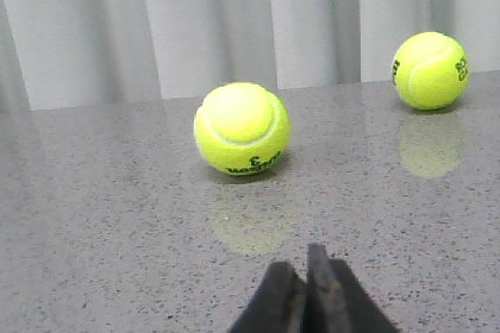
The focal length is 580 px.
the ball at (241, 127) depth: 40 cm
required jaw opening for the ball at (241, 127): 7 cm
